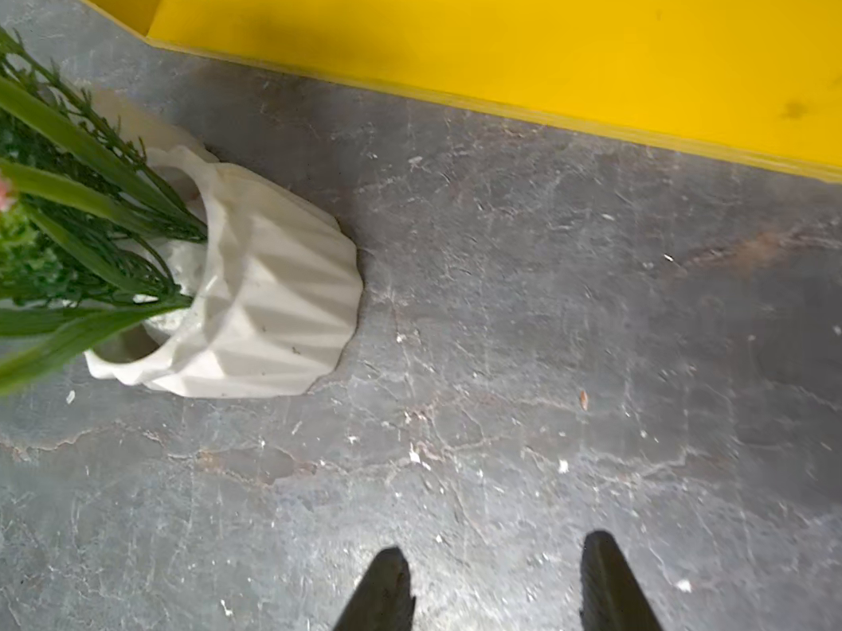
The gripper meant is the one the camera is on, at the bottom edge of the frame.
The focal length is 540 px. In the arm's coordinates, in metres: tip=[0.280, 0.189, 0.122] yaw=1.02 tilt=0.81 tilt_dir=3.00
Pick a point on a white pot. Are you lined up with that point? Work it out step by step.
White pot: at (276, 286)
Where the gripper would land if lowered straight down: (602, 515)
Offset right in the image ≈ -0.110 m
Offset up in the image ≈ 0.076 m
Image right, in the arm's axes = (cos(yaw), sin(yaw)) = (cos(1.02), sin(1.02)) = (0.523, 0.852)
Image up, in the arm's axes = (-sin(yaw), cos(yaw)) = (-0.852, 0.523)
Move = offset right × image right + offset up × image up = -0.110 × (0.523, 0.852) + 0.076 × (-0.852, 0.523) = (-0.122, -0.054) m
Goal = tip + move = (0.280, 0.189) + (-0.122, -0.054) = (0.158, 0.135) m
Length of the move = √((-0.122)² + (-0.054)²) = 0.133 m
Lined up (within 0.02 m)? 0.133 ≥ 0.02, so no
